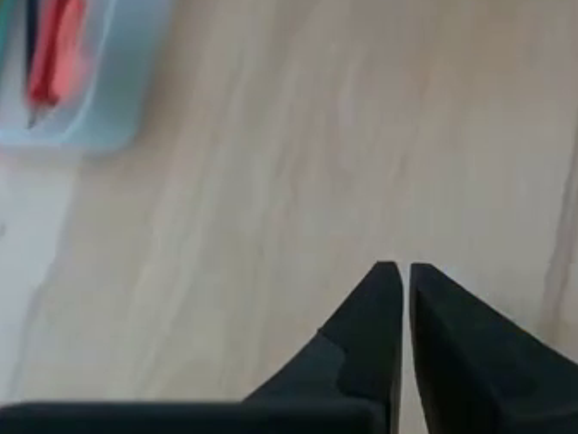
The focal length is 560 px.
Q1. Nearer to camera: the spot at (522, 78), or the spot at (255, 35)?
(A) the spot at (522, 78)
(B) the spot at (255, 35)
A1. A

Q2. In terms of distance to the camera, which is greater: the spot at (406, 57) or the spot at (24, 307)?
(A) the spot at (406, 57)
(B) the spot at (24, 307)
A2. B

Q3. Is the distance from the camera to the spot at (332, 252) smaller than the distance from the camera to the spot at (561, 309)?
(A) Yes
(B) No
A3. B

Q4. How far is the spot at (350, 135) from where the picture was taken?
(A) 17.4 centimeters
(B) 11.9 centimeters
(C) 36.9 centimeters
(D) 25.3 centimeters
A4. A

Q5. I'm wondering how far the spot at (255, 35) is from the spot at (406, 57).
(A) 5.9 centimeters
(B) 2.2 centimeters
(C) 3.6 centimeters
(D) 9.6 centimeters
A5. A

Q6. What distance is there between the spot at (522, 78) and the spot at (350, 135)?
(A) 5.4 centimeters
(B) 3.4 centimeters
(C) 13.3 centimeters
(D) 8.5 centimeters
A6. A

